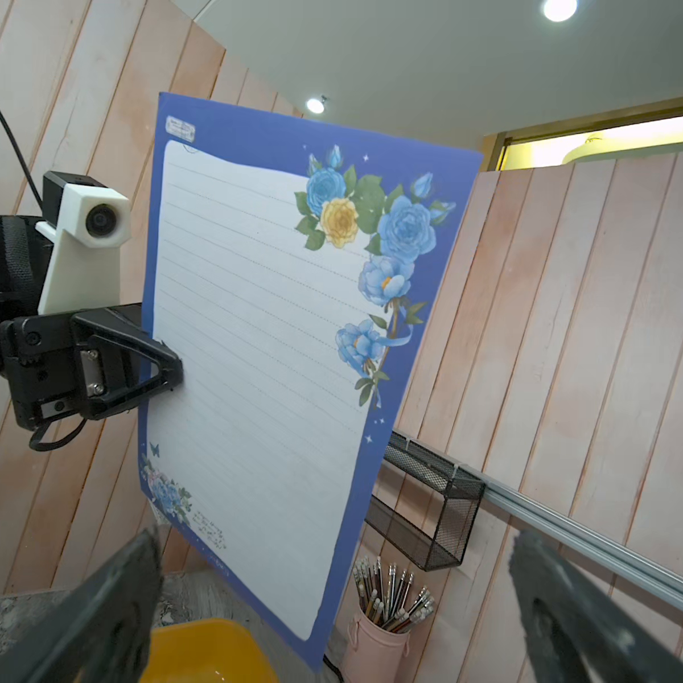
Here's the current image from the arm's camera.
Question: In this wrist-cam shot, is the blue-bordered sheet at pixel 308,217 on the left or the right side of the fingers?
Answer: left

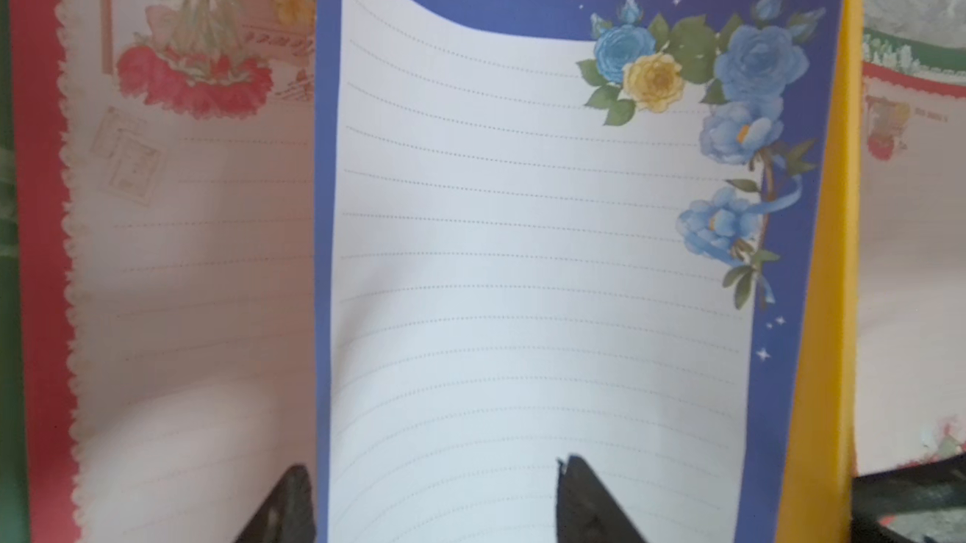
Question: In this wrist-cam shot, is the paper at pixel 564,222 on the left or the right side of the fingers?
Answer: right

